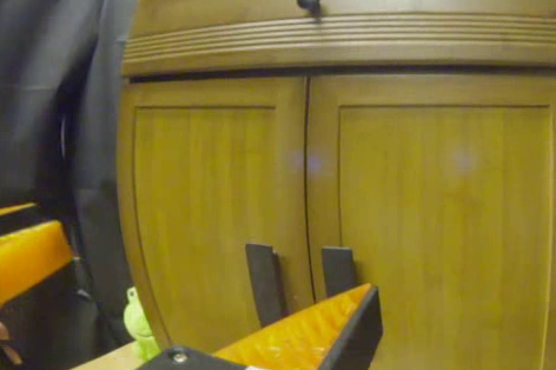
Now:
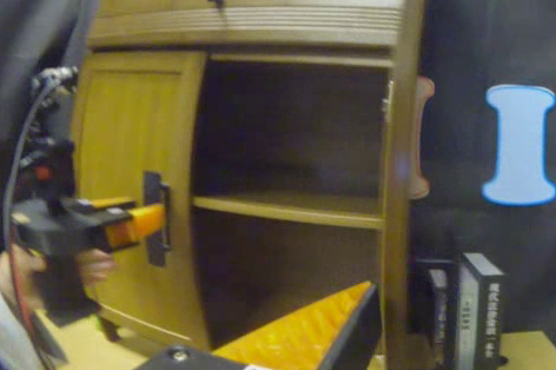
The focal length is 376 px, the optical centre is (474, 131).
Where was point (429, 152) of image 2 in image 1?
hidden
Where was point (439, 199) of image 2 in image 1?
hidden
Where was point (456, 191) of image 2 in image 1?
out of view
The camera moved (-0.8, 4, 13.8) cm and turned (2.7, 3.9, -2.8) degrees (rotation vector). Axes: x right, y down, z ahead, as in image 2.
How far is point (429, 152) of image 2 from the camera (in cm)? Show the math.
In image 1: hidden, so can't triangulate
Depth ≈ 72.6 cm
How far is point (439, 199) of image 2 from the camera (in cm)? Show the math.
In image 1: hidden, so can't triangulate
Depth ≈ 72.1 cm
